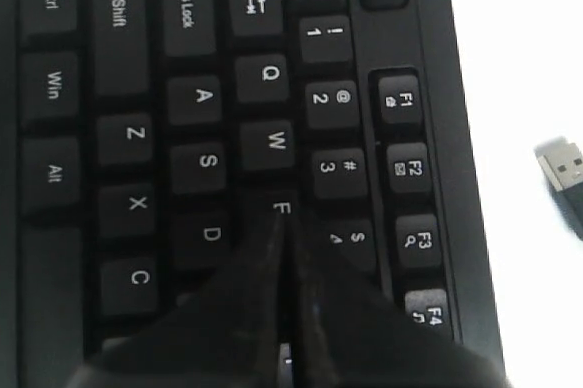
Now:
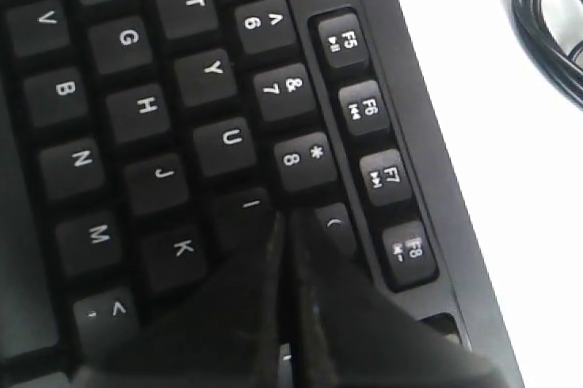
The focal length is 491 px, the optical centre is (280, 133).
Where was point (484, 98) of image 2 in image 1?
out of view
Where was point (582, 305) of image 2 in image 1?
out of view
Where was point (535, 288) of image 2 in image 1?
out of view
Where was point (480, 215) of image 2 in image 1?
out of view
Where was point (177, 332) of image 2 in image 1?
on the gripper
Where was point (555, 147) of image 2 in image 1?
out of view
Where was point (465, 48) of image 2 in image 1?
out of view
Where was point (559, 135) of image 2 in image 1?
out of view
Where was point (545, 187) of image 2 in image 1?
out of view
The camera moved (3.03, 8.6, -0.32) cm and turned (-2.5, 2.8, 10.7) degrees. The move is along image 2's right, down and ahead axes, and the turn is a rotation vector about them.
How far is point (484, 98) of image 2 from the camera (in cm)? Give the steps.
Match in image 1: out of view, so can't triangulate
Depth by eye ≈ 15.8 cm
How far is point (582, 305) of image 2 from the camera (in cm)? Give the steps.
Match in image 1: out of view, so can't triangulate
Depth by eye ≈ 15.1 cm
